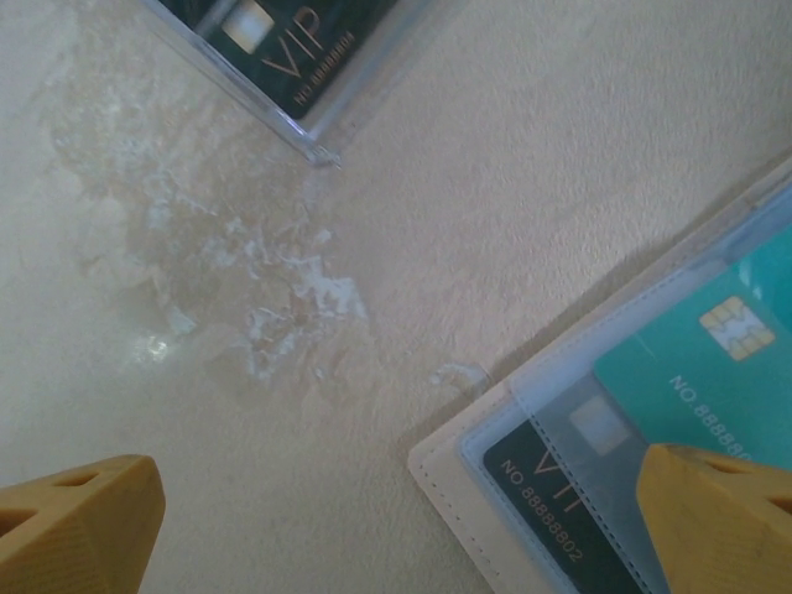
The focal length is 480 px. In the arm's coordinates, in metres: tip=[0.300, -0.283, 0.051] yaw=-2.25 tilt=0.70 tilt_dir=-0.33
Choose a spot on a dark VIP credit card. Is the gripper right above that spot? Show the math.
Dark VIP credit card: pixel (517, 463)
Spot straight below the gripper: (431, 450)
Error right in the image ≈ 0.022 m
Error up in the image ≈ -0.002 m
Image right, in the arm's axes = (cos(yaw), sin(yaw)) = (cos(-2.25), sin(-2.25)) = (-0.628, -0.778)
Image up, in the arm's axes = (-sin(yaw), cos(yaw)) = (0.778, -0.628)
Move = error right × image right + error up × image up = 0.022 × (-0.628, -0.778) + (-0.002) × (0.778, -0.628) = (-0.015, -0.016) m
New position = tip + move = (0.300, -0.283) + (-0.015, -0.016) = (0.285, -0.299) m
Distance to move = √((-0.015)² + (-0.016)²) = 0.022 m
Lined up (within 0.02 m)? 0.022 ≥ 0.02, so no
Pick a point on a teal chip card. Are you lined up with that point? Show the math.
Teal chip card: pixel (702, 378)
Spot straight below the gripper: (431, 450)
Error right in the image ≈ 0.062 m
Error up in the image ≈ 0.018 m
Image right, in the arm's axes = (cos(yaw), sin(yaw)) = (cos(-2.25), sin(-2.25)) = (-0.628, -0.778)
Image up, in the arm's axes = (-sin(yaw), cos(yaw)) = (0.778, -0.628)
Move = error right × image right + error up × image up = 0.062 × (-0.628, -0.778) + 0.018 × (0.778, -0.628) = (-0.025, -0.060) m
New position = tip + move = (0.300, -0.283) + (-0.025, -0.060) = (0.275, -0.343) m
Distance to move = √((-0.025)² + (-0.060)²) = 0.065 m
Lined up (within 0.02 m)? 0.065 ≥ 0.02, so no
